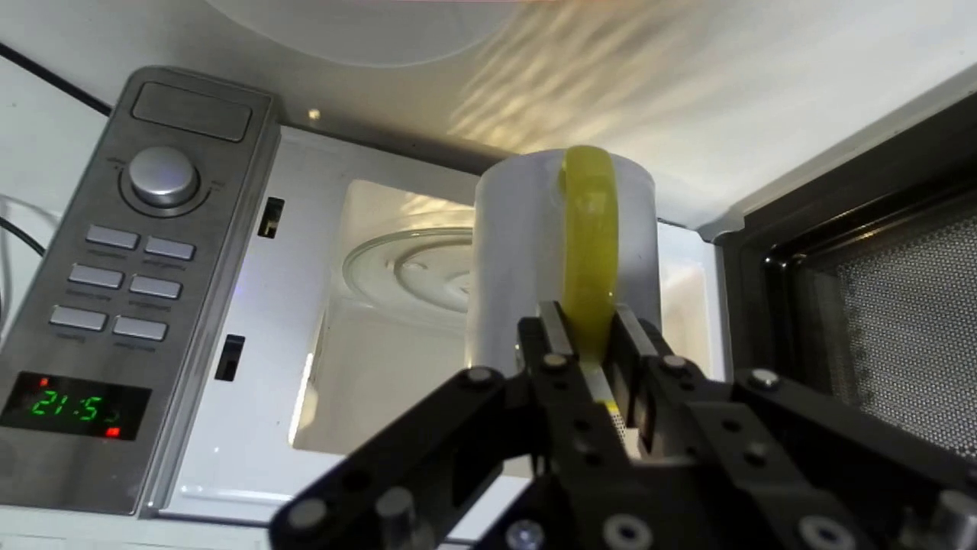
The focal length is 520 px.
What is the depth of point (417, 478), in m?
0.093
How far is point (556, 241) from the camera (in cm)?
17.6
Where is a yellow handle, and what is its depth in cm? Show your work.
Pixel: (588, 186)
Edges: (588, 146), (589, 360)
Span in pixels = sqrt((589 - 588)**2 + (360 - 146)**2) = 214 px
True span ~ 7.0 cm
Depth = focal length * true span / span in pixels = 520 * 7.0 / 214 = 17.0 cm
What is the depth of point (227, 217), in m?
0.292
